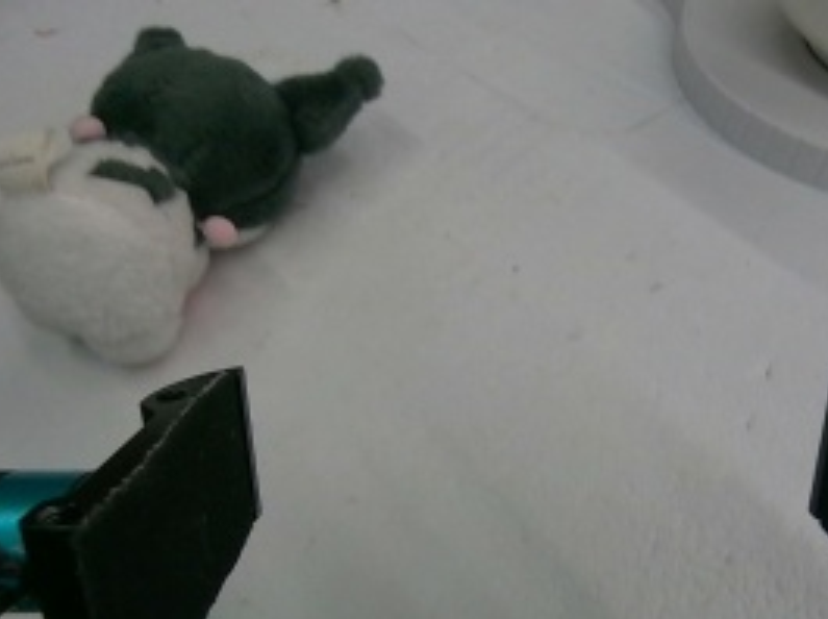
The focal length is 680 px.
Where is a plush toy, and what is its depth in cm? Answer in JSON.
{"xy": [139, 192], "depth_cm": 17.4}
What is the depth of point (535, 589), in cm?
16.0
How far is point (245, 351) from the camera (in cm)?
20.2
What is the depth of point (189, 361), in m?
0.20
